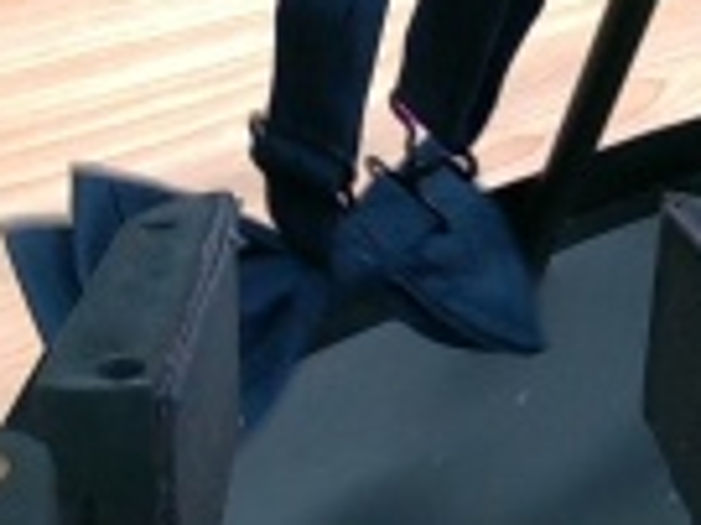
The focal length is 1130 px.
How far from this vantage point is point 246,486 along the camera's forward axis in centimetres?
28.8

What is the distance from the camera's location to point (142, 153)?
0.366 m

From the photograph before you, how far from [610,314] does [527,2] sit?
0.177 m

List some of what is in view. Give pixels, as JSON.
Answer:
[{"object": "dark blue bow tie", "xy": [381, 236]}]

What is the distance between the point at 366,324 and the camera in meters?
0.325

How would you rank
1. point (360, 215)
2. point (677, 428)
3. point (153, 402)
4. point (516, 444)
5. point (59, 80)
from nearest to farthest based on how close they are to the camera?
point (153, 402) < point (677, 428) < point (360, 215) < point (516, 444) < point (59, 80)

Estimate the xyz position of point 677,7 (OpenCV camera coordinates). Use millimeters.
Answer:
(137, -107, 471)

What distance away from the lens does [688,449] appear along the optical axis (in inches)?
3.85

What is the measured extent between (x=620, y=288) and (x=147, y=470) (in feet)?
0.967

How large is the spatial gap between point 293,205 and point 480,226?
4.4 cm

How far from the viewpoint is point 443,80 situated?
0.192m

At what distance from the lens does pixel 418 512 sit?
0.290 m

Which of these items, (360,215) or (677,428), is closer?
(677,428)

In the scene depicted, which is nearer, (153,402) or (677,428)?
(153,402)

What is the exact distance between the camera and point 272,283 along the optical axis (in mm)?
198

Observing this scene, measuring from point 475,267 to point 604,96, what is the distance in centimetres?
10.0

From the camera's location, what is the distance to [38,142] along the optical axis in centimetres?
36.2

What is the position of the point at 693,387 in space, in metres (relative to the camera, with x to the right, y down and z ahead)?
(0.029, 0.011, 0.096)
